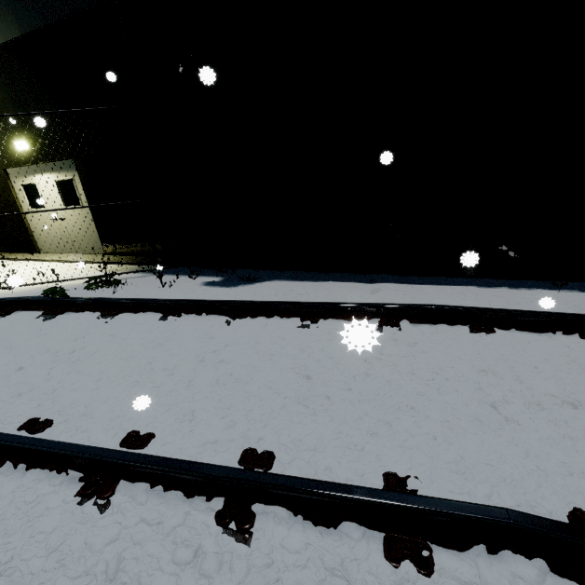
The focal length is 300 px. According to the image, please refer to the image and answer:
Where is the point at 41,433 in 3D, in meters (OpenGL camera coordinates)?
(-1.75, -0.98, -2.07)

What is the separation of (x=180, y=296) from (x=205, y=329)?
1.18 meters

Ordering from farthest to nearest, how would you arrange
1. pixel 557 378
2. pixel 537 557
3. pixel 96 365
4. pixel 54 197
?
pixel 54 197 > pixel 96 365 > pixel 557 378 > pixel 537 557

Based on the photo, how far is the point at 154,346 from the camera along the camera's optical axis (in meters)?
3.10

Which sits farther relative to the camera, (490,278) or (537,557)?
(490,278)

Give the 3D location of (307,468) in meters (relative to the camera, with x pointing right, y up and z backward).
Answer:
(0.09, -1.00, -1.70)

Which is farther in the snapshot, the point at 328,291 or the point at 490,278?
the point at 490,278

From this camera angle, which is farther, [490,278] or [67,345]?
[490,278]

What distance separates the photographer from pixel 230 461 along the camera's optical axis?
5.82 feet

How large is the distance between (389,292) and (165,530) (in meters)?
3.42

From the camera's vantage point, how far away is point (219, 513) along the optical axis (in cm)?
149

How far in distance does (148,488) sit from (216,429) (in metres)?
0.48

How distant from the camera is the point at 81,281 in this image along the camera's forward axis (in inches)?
252

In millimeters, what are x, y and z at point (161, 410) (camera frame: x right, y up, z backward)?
(-973, -873, -2215)

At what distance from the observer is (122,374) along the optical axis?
269 centimetres

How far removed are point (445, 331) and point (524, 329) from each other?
28.2 inches

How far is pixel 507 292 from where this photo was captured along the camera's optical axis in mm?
3896

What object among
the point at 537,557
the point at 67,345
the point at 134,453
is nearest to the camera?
the point at 537,557

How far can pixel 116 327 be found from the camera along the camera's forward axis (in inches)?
140

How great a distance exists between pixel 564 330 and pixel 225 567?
3281 millimetres

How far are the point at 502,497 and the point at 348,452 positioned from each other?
767 mm

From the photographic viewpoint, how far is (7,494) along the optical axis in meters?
1.69

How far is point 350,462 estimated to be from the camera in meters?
1.72
